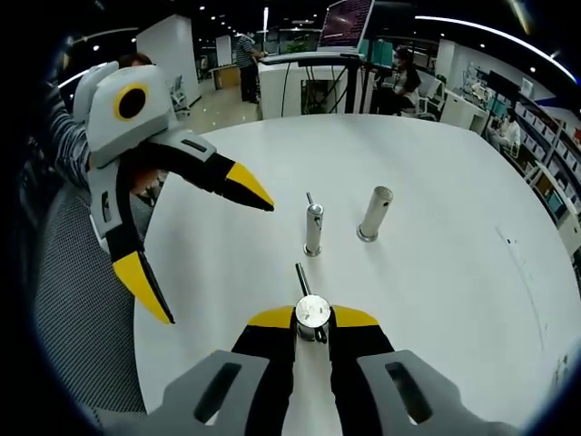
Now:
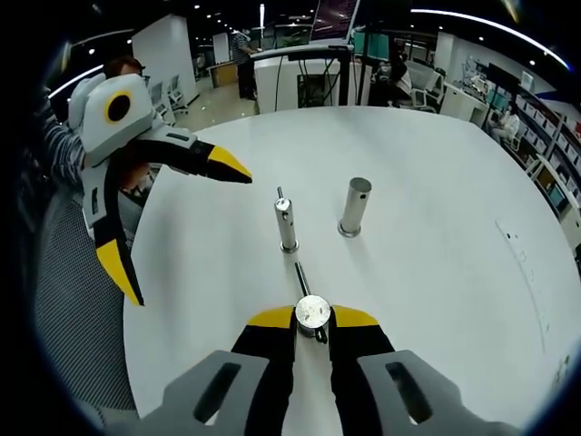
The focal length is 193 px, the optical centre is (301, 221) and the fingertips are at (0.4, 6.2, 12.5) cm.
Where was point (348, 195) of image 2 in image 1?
[370, 202]
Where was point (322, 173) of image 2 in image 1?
[338, 179]
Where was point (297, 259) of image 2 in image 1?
[318, 262]
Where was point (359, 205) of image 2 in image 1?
[380, 212]
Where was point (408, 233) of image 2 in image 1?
[419, 238]
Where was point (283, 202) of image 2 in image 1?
[317, 207]
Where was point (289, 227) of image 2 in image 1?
[318, 231]
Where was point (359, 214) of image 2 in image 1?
[378, 220]
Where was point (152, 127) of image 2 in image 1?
[167, 129]
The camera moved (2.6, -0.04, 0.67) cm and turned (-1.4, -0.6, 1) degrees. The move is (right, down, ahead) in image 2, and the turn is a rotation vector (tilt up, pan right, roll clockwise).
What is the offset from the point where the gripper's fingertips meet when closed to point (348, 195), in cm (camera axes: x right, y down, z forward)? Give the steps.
Match in image 1: (370, 202)
Lens distortion: too large to triangulate
Estimated depth ~ 17.2 cm
Right of the camera = (x - centre x) * depth / focal length = (348 - 301) * 17.2 / 193 = 4.2 cm
Down from the camera = (y - centre y) * depth / focal length = (195 - 221) * 17.2 / 193 = -2.3 cm
From the fingertips = (right, down, depth) - fingertips = (4.2, -2.3, 17.2) - (0.4, 6.2, 12.5) = (3.8, -8.5, 4.7) cm
Between the fingers? no
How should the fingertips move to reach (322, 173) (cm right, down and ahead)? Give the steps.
Match in image 1: (338, 179)
Lens distortion: small
Corrected for the turn = (338, 179) rotated by (1.4, 0.6, -1) degrees = (340, 173)
Shift in x = 340 - 322 = 18 px
Pixels from centre = 340 - 301 = 39 px
Depth = (focal length * move right - pixels from centre * move ahead) / shift = (193 * 2.6 - 39 * 0.67) / 18 = (501.8 - 26.13) / 18 = 475.67 / 18 = 26.4 cm
Right of the camera ~ 2.9 cm
Down from the camera ~ -6.9 cm
From the fingertips = (right, down, depth) - fingertips = (2.9, -6.9, 26.4) - (0.4, 6.2, 12.5) = (2.5, -13.1, 13.9) cm
Between the fingers? no
